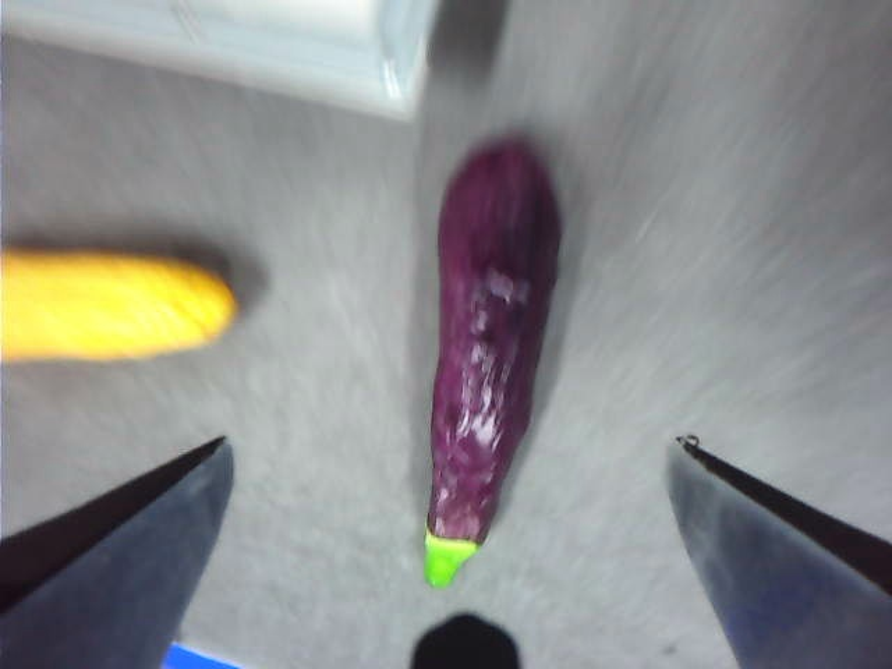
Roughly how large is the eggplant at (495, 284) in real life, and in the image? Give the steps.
True size ≈ 15.6 cm
Endpoints: (477, 548), (506, 138)
Size in the image = √((506 − 477)² + (548 − 138)²) = 411 px
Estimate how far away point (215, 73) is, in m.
0.272
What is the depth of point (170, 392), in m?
0.281
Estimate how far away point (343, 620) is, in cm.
27.4
